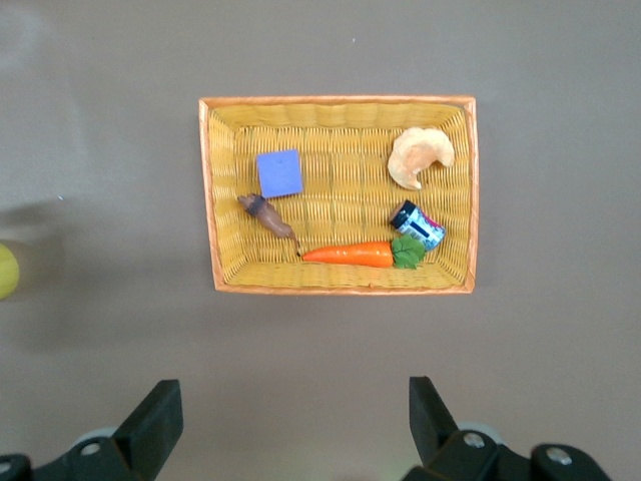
left or right to line up w/ the yellow tray located at (212,200)? Answer: left
Along the gripper's pointing direction, how far is the fingertip plane from the yellow tray located at (212,200)? (in millimetres) Answer: about 417 mm
Determine, in the wrist camera frame, whether the TCP must shift up or down to point straight at the yellow tray located at (212,200). Answer: up
